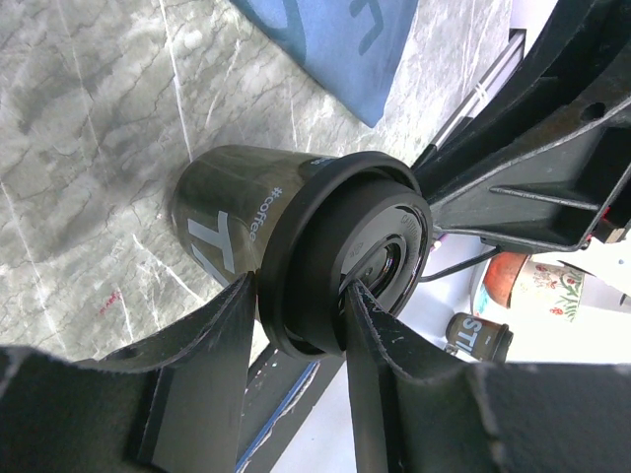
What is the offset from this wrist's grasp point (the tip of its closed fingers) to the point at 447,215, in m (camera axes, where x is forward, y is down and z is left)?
(0.022, -0.028, -0.065)

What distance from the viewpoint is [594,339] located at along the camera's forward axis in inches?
28.11

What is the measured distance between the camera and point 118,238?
17.7cm

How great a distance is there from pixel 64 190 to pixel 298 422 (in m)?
0.302

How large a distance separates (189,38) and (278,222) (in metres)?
0.106

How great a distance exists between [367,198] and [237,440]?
85 mm

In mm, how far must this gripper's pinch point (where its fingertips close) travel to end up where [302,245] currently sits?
26

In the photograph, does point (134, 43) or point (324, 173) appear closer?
point (324, 173)

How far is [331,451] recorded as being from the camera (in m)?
0.463

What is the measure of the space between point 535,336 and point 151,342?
0.853m

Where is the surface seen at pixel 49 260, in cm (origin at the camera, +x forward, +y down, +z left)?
(15.7, 0.9, 10.9)

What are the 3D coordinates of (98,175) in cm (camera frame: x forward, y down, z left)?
(16.1, -2.7, 9.1)

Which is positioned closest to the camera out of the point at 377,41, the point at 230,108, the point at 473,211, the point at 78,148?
the point at 78,148

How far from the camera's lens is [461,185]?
6.52 inches

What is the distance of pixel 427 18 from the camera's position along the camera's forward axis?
0.324m

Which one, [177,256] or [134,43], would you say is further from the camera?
[177,256]

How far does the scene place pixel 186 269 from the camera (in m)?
0.214

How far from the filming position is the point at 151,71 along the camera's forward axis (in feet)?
0.538

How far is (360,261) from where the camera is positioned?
5.37 inches

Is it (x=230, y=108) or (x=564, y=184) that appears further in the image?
(x=230, y=108)

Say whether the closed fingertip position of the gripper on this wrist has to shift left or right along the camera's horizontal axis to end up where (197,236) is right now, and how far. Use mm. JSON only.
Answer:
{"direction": "left", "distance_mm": 47}

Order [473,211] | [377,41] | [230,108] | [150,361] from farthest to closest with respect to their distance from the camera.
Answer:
[377,41] → [230,108] → [473,211] → [150,361]

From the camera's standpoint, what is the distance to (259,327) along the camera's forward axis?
0.931ft

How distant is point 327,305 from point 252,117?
13.3 centimetres

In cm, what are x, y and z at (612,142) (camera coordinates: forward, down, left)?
(16.0, -4.1, -12.5)

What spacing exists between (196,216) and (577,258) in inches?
13.72

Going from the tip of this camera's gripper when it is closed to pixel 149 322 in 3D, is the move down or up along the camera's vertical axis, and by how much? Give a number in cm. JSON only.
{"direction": "down", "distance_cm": 2.7}
